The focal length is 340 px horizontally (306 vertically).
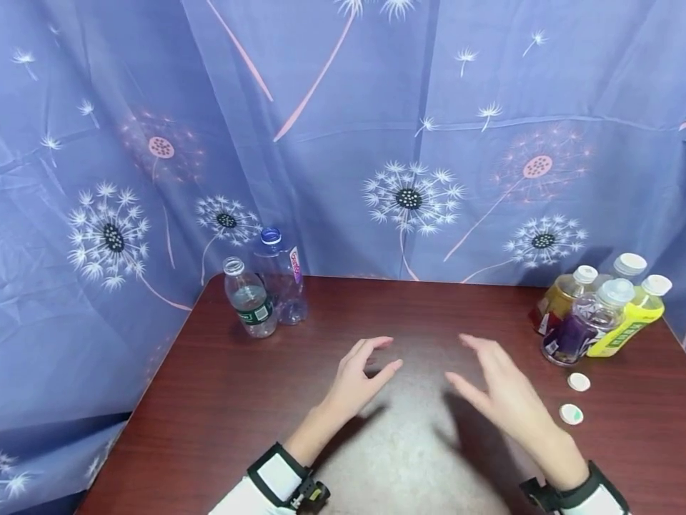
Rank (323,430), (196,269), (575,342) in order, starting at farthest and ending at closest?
(196,269), (575,342), (323,430)

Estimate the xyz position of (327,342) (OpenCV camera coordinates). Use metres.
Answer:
(-0.030, 0.188, 0.687)

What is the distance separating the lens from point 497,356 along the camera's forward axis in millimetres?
430

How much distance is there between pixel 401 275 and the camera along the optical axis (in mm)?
761

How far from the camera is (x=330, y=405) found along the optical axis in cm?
47.2

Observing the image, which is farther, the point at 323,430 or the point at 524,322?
the point at 524,322

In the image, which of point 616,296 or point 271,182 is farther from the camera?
point 271,182

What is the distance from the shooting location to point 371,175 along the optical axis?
0.58 m

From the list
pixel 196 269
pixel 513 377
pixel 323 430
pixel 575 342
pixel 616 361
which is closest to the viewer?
pixel 513 377

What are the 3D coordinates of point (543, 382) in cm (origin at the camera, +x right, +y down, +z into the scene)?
(35.1, 24.4, 58.1)

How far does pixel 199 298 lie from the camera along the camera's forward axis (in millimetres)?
776

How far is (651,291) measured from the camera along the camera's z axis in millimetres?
486

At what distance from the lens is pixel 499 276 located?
71.8cm

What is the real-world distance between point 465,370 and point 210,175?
1.994ft

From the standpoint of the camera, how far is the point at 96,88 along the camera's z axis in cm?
48.5

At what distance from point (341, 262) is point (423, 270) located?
181mm

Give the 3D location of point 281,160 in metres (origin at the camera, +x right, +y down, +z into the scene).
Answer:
(-0.097, -0.172, 0.547)

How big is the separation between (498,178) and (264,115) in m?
0.37

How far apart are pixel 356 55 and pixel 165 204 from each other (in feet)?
1.43

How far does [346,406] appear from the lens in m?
0.47

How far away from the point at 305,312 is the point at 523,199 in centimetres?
48.4

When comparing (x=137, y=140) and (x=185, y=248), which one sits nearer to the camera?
(x=137, y=140)

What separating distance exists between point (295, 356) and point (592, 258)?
0.62 meters
